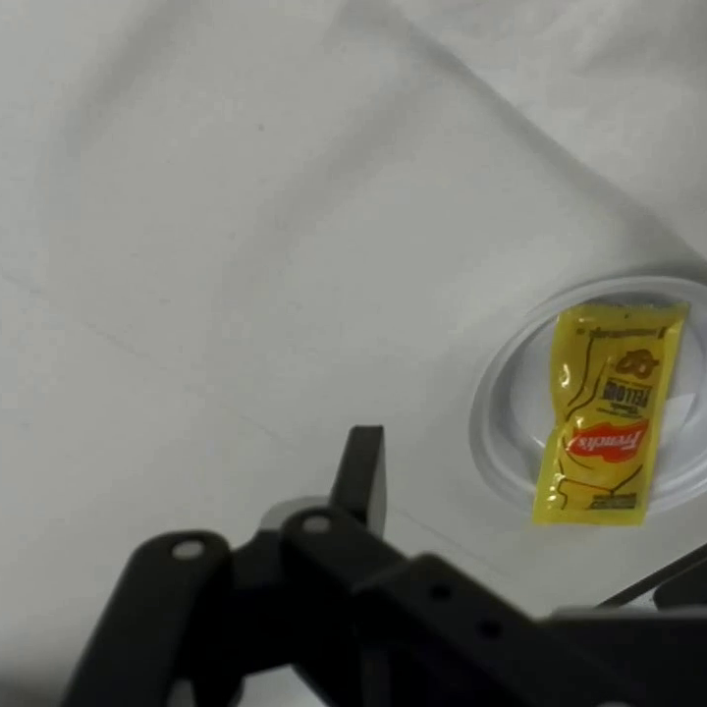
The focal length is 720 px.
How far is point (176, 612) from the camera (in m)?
0.094
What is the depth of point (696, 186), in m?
0.187
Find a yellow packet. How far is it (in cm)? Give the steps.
Position in the image: (614, 345)
Endpoints: (553, 406), (661, 419)
Size in the image = √((661 − 553)² + (419 − 406)²) = 109 px
Physical size ≈ 3.4 cm
Distance from the camera = focal length × physical size / size in the image = 720 × 3.4 / 109 = 22.5 cm
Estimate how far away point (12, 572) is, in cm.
25.3
